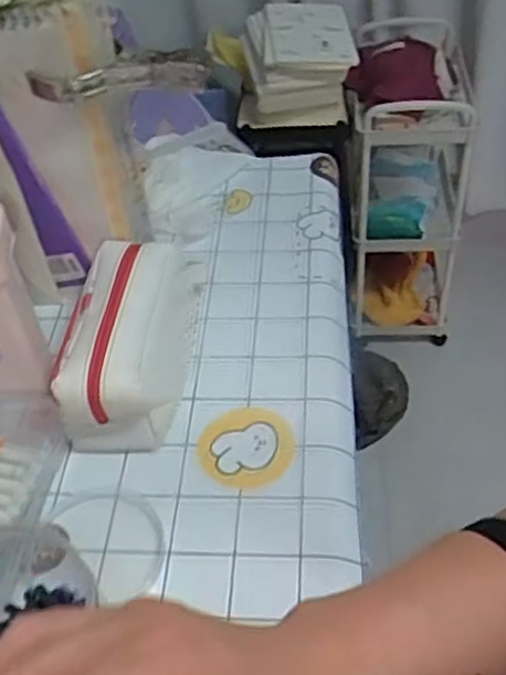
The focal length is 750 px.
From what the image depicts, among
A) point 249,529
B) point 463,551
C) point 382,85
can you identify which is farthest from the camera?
point 382,85

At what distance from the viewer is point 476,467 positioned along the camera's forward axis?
1831mm

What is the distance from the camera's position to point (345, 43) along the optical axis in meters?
1.345

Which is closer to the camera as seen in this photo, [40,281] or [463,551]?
[463,551]

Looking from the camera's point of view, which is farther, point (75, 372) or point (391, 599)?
point (75, 372)

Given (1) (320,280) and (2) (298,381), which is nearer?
(2) (298,381)

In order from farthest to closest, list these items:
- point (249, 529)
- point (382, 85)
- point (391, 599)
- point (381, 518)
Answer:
1. point (381, 518)
2. point (382, 85)
3. point (249, 529)
4. point (391, 599)

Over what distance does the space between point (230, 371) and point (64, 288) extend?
196 millimetres

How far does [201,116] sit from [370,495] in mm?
1025

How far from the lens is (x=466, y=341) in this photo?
1.750 meters

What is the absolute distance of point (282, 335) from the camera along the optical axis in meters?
0.712

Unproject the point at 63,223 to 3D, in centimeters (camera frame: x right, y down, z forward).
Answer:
(-17.3, -10.4, 69.0)

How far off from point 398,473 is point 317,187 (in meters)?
1.102

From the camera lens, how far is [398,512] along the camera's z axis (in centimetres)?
182.5

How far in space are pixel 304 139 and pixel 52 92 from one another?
837 mm

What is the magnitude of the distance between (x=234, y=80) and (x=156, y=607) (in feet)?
4.516

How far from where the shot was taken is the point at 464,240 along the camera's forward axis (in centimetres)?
187.0

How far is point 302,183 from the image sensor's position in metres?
0.888

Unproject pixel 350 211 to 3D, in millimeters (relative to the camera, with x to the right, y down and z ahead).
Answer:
(202, -259, 1538)

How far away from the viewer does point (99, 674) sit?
280 millimetres

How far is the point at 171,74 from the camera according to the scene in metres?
0.615

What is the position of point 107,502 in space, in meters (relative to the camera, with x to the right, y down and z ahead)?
(-0.116, 0.132, 0.596)

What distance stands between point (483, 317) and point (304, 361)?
123.1cm
